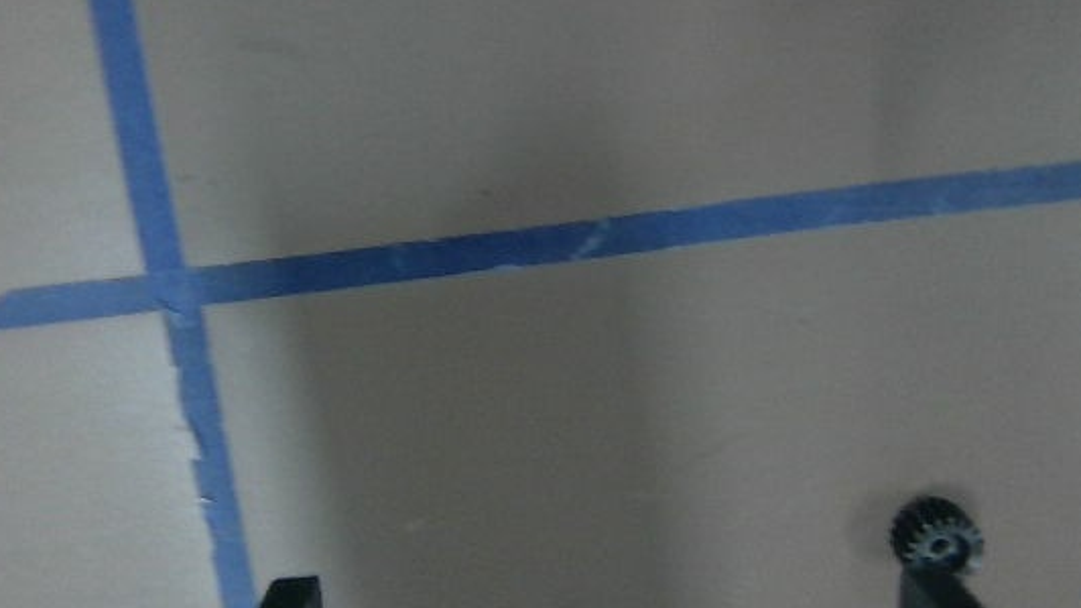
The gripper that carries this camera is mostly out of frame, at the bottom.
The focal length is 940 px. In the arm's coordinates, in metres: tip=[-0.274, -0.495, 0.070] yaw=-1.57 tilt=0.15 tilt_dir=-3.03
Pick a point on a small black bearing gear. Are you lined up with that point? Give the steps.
Small black bearing gear: pixel (935, 535)
Going straight down, the gripper lands at: (575, 402)
Gap right in the picture ≈ 0.094 m
Gap up in the picture ≈ -0.037 m
Picture right, in the arm's axes = (cos(yaw), sin(yaw)) = (cos(-1.57), sin(-1.57)) = (0.001, -1.000)
Picture up, in the arm's axes = (-sin(yaw), cos(yaw)) = (1.000, 0.001)
Move = gap right × picture right + gap up × picture up = 0.094 × (0.001, -1.000) + (-0.037) × (1.000, 0.001) = (-0.037, -0.094) m
New position = tip + move = (-0.274, -0.495) + (-0.037, -0.094) = (-0.311, -0.589) m
Distance to move = √((-0.037)² + (-0.094)²) = 0.101 m
Lined up (within 0.02 m)? 0.101 ≥ 0.02, so no
